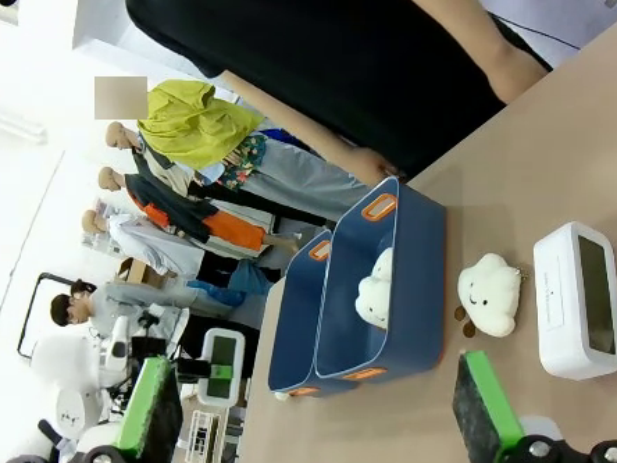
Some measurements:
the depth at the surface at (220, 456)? 1.96m
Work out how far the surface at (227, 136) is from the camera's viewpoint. 2.41m
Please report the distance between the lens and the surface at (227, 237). 3.56m
